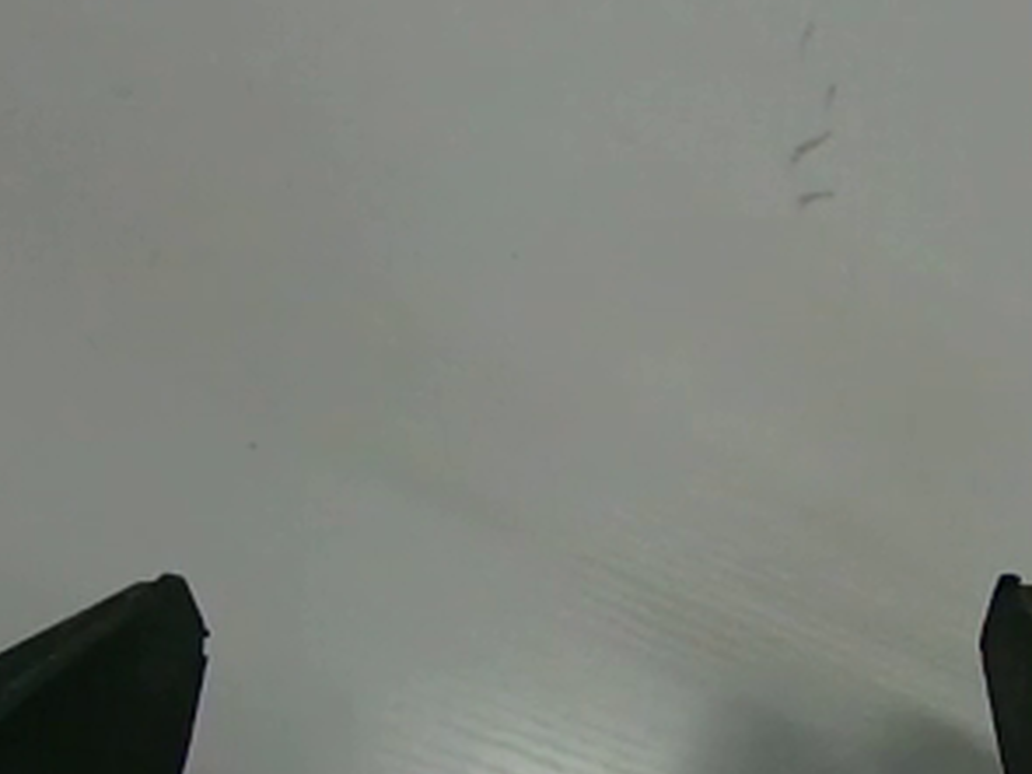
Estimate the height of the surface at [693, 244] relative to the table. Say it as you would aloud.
zero millimetres
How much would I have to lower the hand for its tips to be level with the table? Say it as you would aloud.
two hundred twenty-five millimetres
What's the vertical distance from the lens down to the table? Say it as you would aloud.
three hundred sixty-nine millimetres
